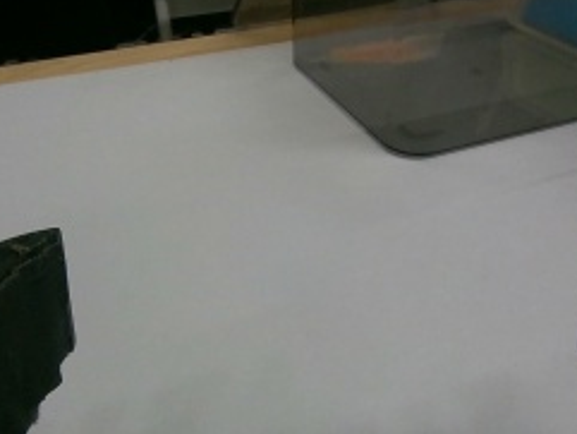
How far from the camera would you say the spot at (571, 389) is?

The depth of the spot at (571, 389) is 17.5 centimetres.

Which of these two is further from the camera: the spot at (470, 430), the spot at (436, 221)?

Between the spot at (470, 430) and the spot at (436, 221), the object deeper in the scene is the spot at (436, 221).

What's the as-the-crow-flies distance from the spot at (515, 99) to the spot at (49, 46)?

The segment joining the spot at (515, 99) and the spot at (49, 46) has a length of 165.1 centimetres.

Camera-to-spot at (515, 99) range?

Judging by eye, the spot at (515, 99) is 29.0 centimetres from the camera.

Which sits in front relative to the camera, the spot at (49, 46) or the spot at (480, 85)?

In the depth comparison of the spot at (49, 46) and the spot at (480, 85), the closer one is the spot at (480, 85).

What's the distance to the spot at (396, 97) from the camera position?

Judging by eye, the spot at (396, 97) is 27.4 centimetres from the camera.

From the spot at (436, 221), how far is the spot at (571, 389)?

The distance separating the spot at (436, 221) and the spot at (571, 389) is roughly 9.5 centimetres.

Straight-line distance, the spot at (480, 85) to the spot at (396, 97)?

Between the spot at (480, 85) and the spot at (396, 97), the distance is 4.4 centimetres.

